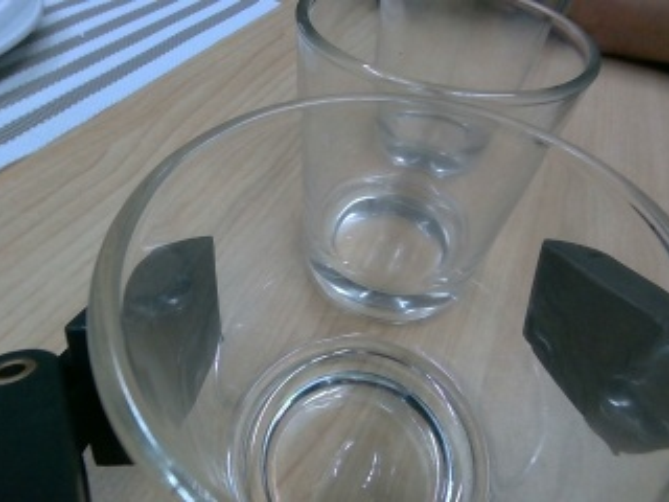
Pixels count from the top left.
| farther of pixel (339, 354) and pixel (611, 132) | Pixel (611, 132). |
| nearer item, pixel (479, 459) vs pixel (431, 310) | Pixel (479, 459). |
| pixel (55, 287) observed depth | 148mm. |
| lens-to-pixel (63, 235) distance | 163mm. |
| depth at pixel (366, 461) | 100mm. |
